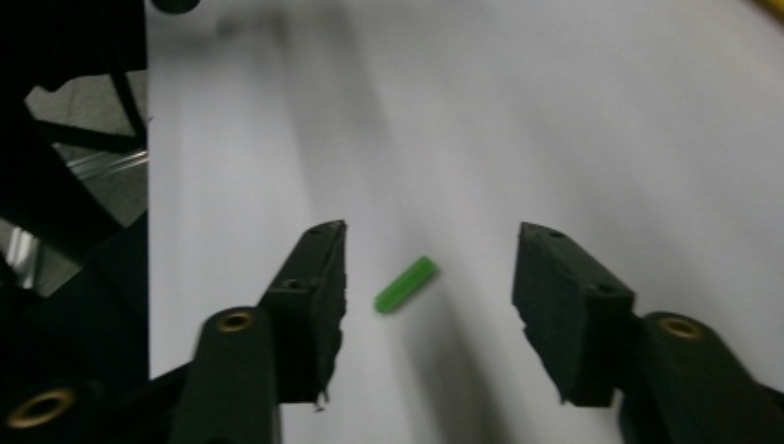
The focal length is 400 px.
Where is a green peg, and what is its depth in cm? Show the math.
Pixel: (404, 283)
Endpoints: (378, 309), (431, 261)
Span in the image = sqrt((431 - 378)^2 + (309 - 261)^2) = 72 px
True span ≈ 2.5 cm
Distance = focal length * true span / span in the image = 400 * 2.5 / 72 = 13.9 cm
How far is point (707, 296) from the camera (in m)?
0.123
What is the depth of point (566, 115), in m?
0.161
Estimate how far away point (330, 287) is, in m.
0.080
